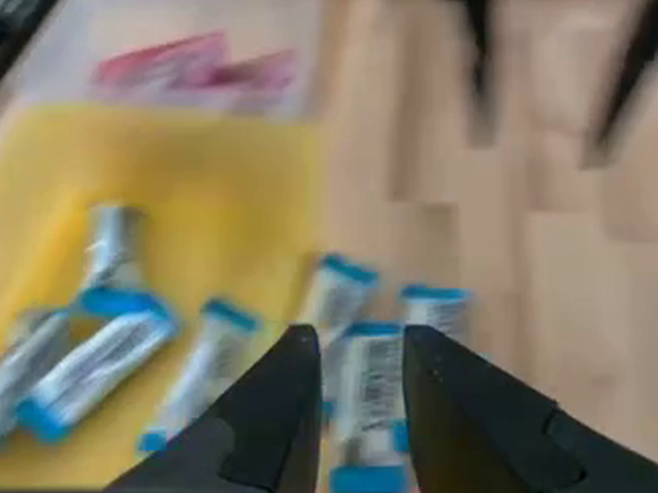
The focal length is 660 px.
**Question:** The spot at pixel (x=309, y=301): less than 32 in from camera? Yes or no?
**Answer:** yes

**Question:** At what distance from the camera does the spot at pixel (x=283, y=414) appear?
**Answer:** about 2.9 in

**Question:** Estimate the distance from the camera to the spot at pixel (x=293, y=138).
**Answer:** about 14.5 in

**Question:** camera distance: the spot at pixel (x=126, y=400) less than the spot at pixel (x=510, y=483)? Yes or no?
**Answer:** no

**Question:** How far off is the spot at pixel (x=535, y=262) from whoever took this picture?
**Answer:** about 14.9 in

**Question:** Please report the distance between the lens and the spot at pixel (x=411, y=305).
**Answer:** about 14.0 in

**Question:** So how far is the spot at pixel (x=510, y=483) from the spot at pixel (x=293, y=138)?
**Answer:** about 12.5 in

